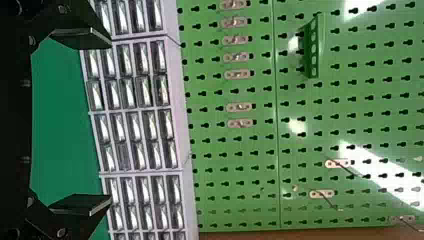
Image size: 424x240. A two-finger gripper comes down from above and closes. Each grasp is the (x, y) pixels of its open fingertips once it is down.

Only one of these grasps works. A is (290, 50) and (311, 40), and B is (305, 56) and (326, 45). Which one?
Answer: B

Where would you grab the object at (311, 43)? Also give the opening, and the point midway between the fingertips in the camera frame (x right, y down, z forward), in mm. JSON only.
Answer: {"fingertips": [[304, 51], [327, 44]], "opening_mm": 63, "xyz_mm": [282, -203, 589]}

